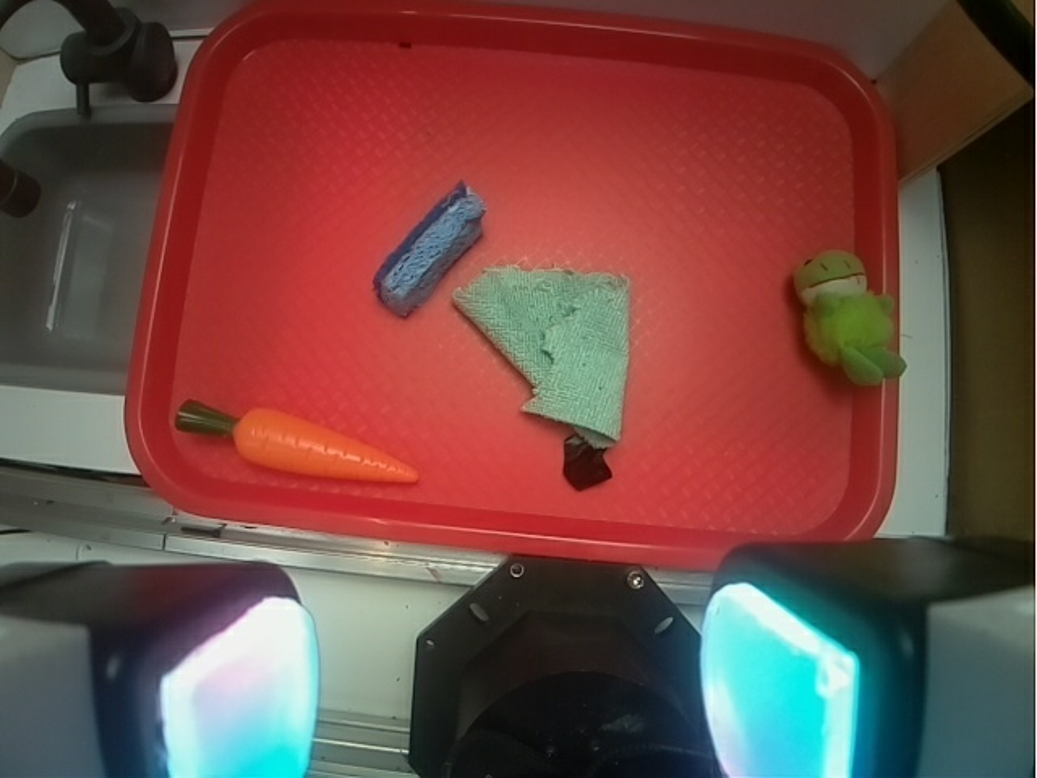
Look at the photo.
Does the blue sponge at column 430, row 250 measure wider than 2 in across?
Nope

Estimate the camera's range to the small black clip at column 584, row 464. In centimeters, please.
27.6 cm

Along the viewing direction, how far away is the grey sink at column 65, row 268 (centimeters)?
30.2 cm

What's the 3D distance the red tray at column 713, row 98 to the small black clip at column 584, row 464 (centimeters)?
22.6 cm

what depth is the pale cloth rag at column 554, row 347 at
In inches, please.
10.7 in

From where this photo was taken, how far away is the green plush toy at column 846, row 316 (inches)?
10.2 in

